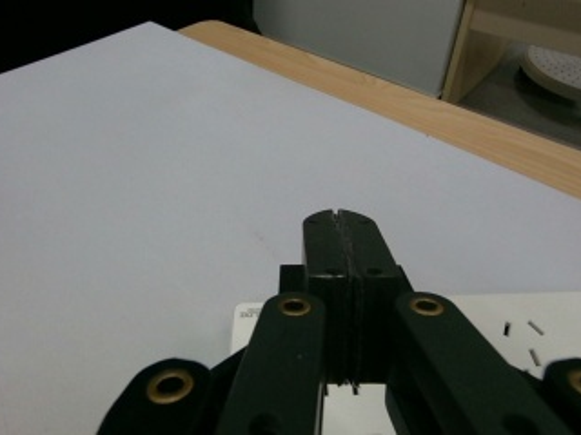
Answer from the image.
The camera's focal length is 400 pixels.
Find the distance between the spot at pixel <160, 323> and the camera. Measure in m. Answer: The depth is 0.216 m.
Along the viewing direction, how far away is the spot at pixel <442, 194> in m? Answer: About 0.281 m.
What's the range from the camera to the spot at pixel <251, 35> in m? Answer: I'd estimate 0.538 m.
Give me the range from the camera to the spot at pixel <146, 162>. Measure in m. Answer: The depth is 0.316 m.
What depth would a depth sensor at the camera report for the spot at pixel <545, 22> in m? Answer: It's roughly 1.108 m from the lens.
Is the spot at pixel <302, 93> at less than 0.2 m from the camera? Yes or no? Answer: No
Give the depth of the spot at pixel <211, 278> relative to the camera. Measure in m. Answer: 0.236 m from the camera.
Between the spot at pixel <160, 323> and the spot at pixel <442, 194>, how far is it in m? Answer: roughly 0.205 m
